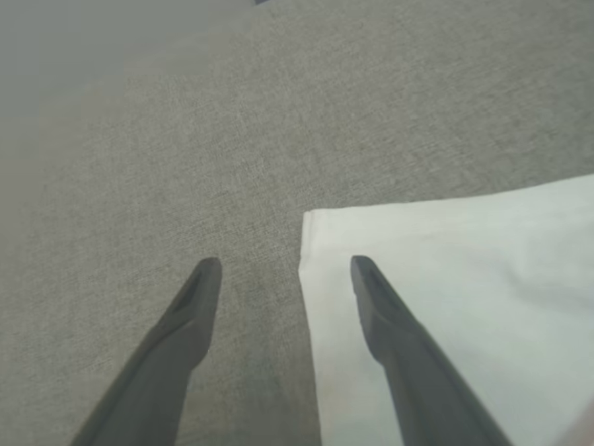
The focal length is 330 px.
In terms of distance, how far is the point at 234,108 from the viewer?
0.164 meters

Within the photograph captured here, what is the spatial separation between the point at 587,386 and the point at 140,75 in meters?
0.252

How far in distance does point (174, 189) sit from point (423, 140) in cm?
11.3

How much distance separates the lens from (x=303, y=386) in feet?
0.363

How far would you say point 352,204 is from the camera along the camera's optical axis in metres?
0.132

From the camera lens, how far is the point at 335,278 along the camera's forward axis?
12.1 cm

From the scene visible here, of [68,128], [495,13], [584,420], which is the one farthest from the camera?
[68,128]

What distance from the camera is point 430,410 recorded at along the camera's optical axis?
59 mm

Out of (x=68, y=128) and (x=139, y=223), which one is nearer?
(x=139, y=223)

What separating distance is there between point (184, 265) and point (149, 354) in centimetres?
7.2

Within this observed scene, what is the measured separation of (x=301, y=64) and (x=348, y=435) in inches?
6.48

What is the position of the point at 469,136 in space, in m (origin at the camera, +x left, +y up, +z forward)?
(-0.071, 0.035, 0.134)

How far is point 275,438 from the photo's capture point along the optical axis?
0.349ft

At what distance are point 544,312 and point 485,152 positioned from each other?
0.205 feet

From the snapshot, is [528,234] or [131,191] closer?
[528,234]

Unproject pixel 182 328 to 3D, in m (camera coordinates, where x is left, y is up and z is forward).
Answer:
(0.026, -0.024, 0.073)

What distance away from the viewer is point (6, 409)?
0.126 metres

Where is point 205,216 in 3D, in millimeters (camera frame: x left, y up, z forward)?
(40, 3, 142)

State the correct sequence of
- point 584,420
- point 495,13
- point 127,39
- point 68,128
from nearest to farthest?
1. point 584,420
2. point 495,13
3. point 68,128
4. point 127,39

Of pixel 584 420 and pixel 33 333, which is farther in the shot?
pixel 33 333

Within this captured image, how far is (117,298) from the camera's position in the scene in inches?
5.31

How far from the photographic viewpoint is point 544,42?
5.80 inches

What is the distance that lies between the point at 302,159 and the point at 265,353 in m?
0.081
